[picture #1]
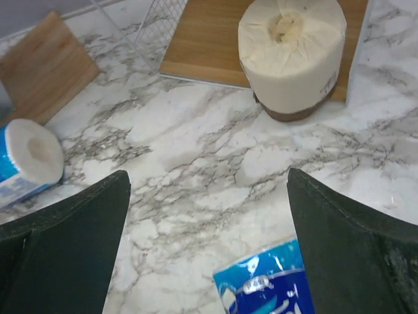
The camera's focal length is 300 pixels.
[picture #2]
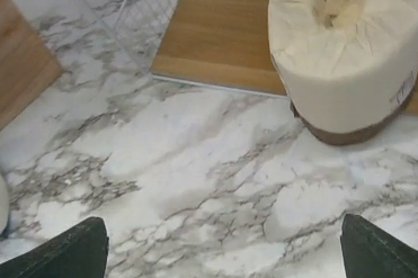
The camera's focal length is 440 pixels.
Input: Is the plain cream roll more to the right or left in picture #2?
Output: right
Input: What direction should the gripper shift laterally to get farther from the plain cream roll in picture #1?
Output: left
